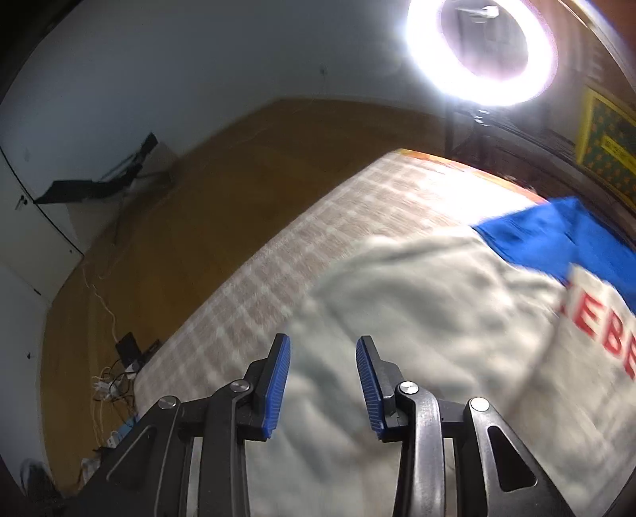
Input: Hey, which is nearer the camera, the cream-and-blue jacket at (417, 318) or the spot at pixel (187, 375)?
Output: the cream-and-blue jacket at (417, 318)
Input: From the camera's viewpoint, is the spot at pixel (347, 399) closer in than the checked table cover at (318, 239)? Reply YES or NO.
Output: YES
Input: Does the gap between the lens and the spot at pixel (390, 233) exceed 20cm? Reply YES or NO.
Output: YES
